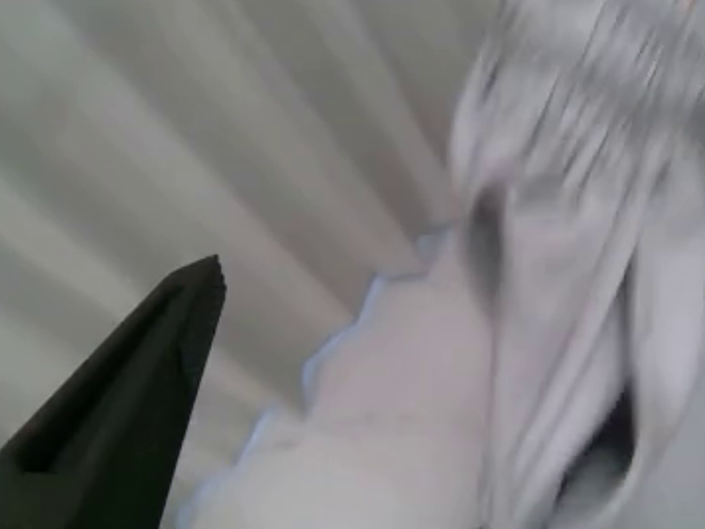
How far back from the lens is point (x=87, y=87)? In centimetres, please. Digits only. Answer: 98
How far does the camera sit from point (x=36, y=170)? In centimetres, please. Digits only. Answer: 97
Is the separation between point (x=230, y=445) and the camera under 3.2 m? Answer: yep
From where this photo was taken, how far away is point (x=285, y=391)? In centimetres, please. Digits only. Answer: 136
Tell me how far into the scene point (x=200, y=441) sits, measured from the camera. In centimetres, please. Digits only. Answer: 133
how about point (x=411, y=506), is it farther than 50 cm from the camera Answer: yep
